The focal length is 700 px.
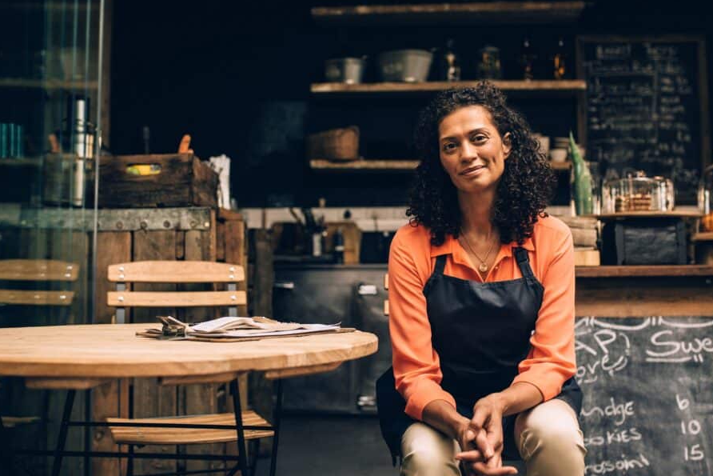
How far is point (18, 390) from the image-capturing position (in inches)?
87.8

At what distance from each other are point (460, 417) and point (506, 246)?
1.58ft

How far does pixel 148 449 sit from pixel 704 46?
4666 mm

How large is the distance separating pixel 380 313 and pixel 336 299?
0.29 m

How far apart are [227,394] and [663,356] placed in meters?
1.65

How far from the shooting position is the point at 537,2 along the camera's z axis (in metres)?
4.91

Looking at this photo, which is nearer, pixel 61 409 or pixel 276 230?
pixel 61 409

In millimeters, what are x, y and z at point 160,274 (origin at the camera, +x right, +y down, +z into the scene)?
(-650, 119, 2304)

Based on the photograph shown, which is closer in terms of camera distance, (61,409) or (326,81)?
(61,409)

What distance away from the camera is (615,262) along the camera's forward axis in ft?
8.33

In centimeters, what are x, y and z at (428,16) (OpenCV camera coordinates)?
(51, -158, 495)

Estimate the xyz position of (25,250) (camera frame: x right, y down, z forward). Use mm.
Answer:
(-1088, 42, 2290)

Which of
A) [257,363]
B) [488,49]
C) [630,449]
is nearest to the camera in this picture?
[257,363]

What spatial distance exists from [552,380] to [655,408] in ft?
3.59

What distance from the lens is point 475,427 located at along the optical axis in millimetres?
1378

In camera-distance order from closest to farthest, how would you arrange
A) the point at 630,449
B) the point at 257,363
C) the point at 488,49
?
the point at 257,363, the point at 630,449, the point at 488,49

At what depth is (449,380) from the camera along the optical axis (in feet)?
5.55

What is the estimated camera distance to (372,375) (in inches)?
166

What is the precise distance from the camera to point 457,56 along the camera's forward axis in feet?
16.6

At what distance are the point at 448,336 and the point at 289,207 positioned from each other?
363 centimetres

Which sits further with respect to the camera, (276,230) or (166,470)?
(276,230)

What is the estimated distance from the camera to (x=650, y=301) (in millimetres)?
2478

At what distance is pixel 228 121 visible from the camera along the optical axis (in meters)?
5.28
